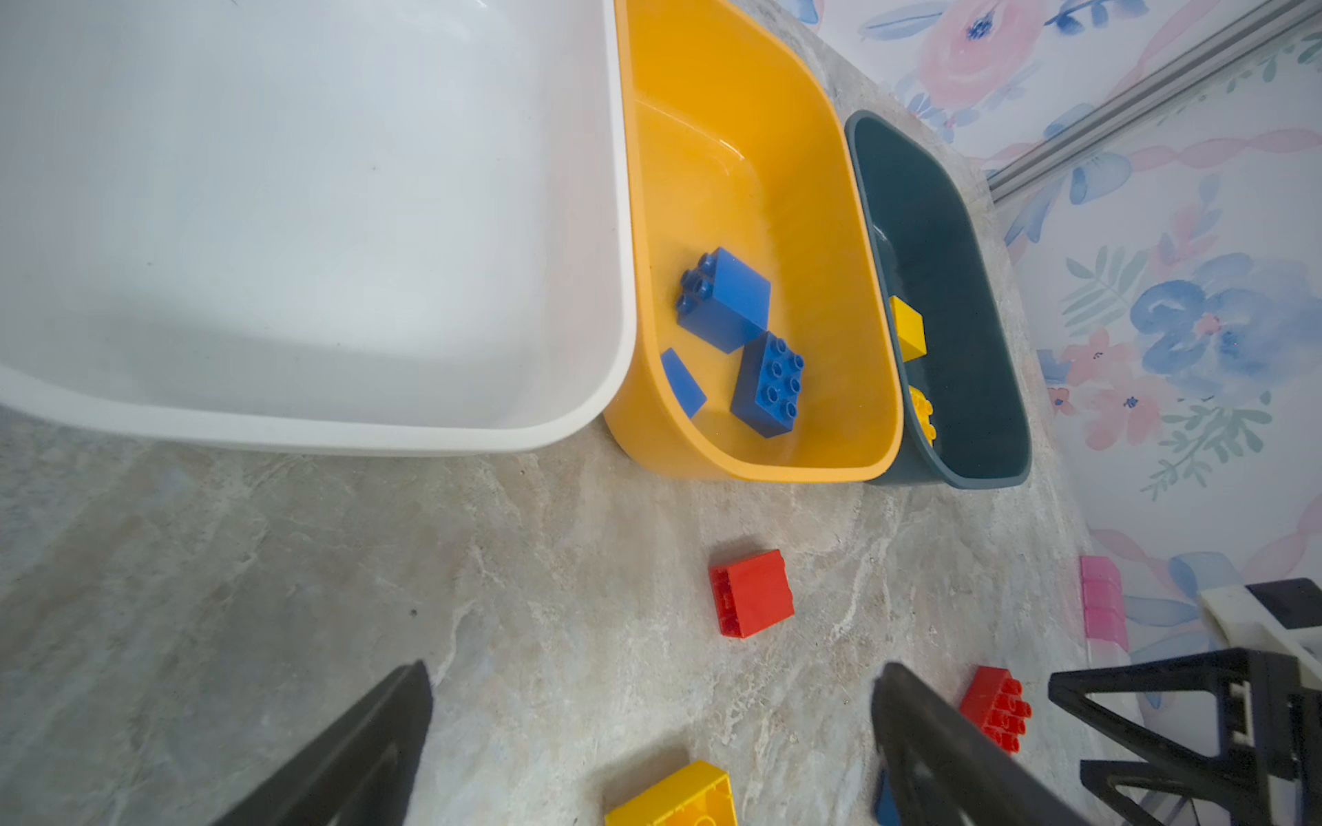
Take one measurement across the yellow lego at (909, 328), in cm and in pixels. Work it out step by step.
True size ≈ 3.8 cm
Edges: (905, 304), (915, 358)
Size in the image = √((915 - 905)² + (358 - 304)²) = 55 px
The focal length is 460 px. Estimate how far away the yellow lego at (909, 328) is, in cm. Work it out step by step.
Distance from the camera = focal length · true size / size in the image = 460 · 3.8 / 55 = 31.8 cm
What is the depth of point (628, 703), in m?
0.196
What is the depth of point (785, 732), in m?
0.236
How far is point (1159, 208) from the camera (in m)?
0.567
